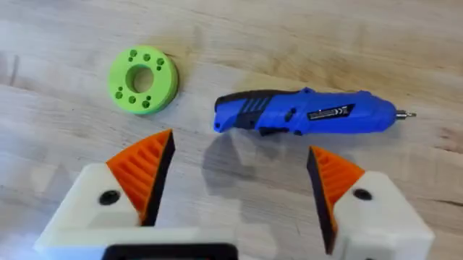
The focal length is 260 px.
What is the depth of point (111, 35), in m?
0.367
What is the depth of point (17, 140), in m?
0.374
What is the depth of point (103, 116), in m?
0.361
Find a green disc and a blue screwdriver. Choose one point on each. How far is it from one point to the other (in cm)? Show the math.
Green disc: pixel (140, 58), depth ~ 33.9 cm
Blue screwdriver: pixel (306, 111), depth ~ 28.7 cm
Gap across the image ~ 21.1 cm
Depth gap = 33.9 - 28.7 = 5.2 cm
Distance = sqrt(gap across the image**2 + depth gap**2) = sqrt(21.1**2 + 5.2**2) = 21.7 cm
